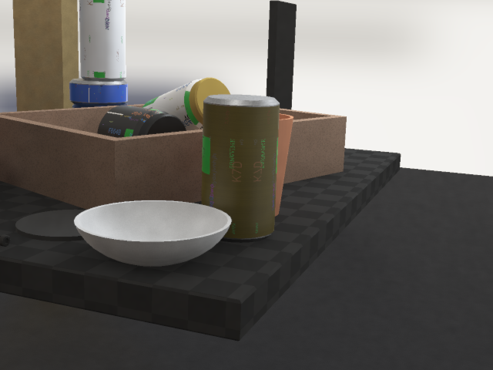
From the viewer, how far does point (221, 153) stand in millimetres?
557

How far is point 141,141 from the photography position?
642mm

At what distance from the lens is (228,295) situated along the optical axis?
454 mm

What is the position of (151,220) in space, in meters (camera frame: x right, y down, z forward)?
(-0.082, 0.031, 0.577)

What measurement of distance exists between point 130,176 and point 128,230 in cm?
9.0

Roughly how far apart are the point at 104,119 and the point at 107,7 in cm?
19.8

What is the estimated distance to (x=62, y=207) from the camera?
66.9 centimetres

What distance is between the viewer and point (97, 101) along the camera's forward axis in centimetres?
96.1

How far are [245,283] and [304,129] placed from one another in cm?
38.5

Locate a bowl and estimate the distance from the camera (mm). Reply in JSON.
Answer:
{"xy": [152, 227], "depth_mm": 573}

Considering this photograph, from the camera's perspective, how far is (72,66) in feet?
7.551

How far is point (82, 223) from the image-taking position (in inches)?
20.63

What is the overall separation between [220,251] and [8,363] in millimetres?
1534

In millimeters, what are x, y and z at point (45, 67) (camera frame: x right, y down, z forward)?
(-686, -402, 2279)

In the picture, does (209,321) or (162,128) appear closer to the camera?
(209,321)

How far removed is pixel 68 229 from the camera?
0.581 metres

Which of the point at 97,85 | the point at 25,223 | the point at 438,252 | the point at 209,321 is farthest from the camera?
the point at 438,252

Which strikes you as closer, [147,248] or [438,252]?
[147,248]
